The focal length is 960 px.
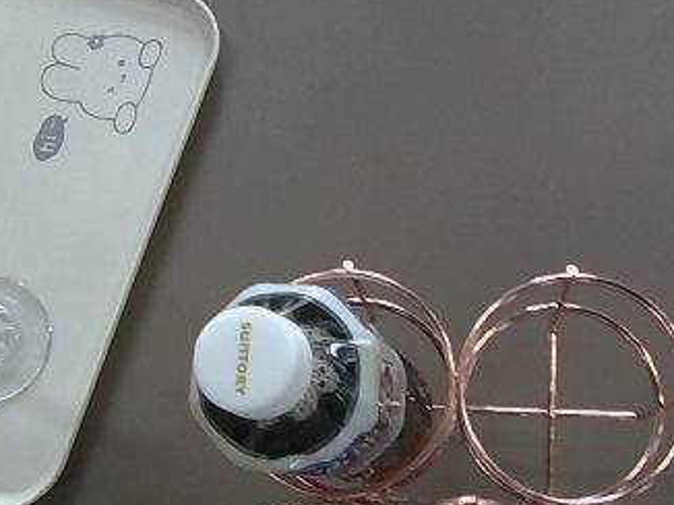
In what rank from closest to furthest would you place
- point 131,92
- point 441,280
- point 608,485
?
point 608,485
point 441,280
point 131,92

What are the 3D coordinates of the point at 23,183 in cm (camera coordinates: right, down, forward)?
(-17.8, -3.9, 55.9)

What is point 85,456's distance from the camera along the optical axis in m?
0.518

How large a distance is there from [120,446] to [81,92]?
8.11 inches

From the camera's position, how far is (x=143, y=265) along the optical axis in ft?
1.780

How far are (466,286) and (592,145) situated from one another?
109mm

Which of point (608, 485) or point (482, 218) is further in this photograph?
point (482, 218)

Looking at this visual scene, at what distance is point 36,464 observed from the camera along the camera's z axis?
1.697ft

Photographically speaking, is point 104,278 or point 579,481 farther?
point 104,278

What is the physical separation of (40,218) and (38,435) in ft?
0.399

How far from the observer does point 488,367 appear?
1.684ft

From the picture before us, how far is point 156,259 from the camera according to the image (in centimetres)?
54.3

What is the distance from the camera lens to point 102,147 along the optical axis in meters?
0.561

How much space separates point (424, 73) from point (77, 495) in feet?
0.994

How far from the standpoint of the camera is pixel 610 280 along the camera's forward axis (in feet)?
1.678

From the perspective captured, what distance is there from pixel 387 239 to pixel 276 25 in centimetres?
14.6

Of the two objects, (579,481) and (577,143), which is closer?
(579,481)

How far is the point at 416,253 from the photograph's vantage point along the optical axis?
1.748ft

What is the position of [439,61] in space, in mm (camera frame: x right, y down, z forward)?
(60, -111, 561)

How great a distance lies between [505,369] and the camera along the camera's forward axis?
51.3cm

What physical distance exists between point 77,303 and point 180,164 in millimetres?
97

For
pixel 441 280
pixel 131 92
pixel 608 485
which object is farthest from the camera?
pixel 131 92

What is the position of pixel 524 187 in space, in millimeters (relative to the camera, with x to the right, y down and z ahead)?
(105, -37, 538)
